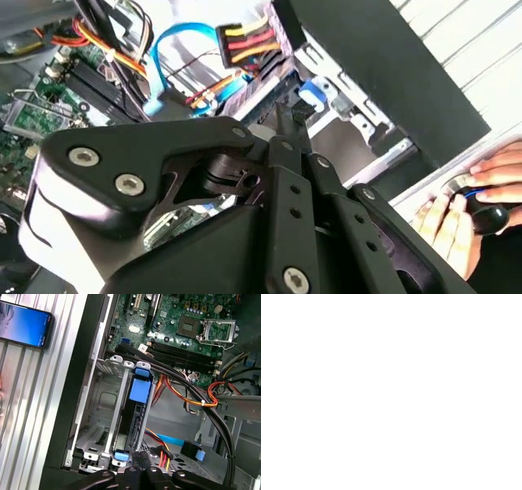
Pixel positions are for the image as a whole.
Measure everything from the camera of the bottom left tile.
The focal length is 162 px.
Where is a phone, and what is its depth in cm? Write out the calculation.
Position in the image: (25, 322)
Endpoints: (18, 342), (27, 307)
Span in the image = sqrt((27 - 18)^2 + (342 - 307)^2) = 36 px
Actual span: about 7.6 cm
Distance from the camera = focal length * actual span / span in the image = 162 * 7.6 / 36 = 34.2 cm
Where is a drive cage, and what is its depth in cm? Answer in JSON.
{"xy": [102, 416], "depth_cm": 35.0}
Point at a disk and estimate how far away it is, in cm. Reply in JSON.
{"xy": [138, 392], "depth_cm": 19.8}
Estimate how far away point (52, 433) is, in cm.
17.7
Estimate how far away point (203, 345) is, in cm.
34.4
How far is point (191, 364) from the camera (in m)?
0.337
